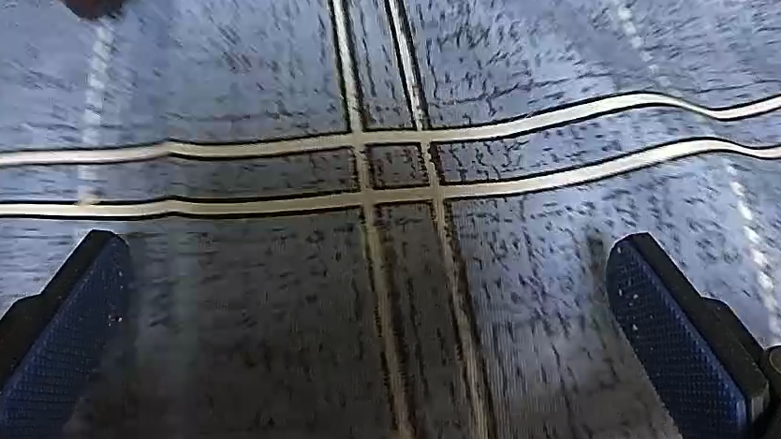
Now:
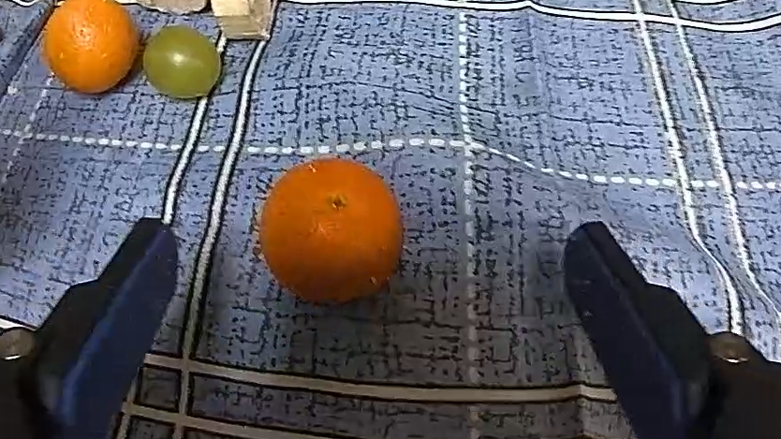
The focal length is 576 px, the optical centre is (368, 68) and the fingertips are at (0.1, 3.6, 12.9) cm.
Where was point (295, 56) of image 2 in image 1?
out of view
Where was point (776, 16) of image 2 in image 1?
[622, 158]
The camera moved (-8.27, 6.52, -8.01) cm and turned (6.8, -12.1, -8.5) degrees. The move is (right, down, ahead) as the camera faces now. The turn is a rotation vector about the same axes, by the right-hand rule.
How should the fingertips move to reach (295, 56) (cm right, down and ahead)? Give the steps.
In image 1: out of view, so can't triangulate
Depth by eye ≈ 19.6 cm
Right of the camera = (x − centre x) × depth / focal length = (295 − 368) × 19.6 / 576 = -2.5 cm
Down from the camera = (y − centre y) × depth / focal length = (56 − 68) × 19.6 / 576 = -0.4 cm
From the fingertips = (right, down, depth) − fingertips = (-2.5, -0.4, 19.6) − (0.1, 3.6, 12.9) = (-2.6, -4.0, 6.7) cm
Is that point where the fingertips would close? no
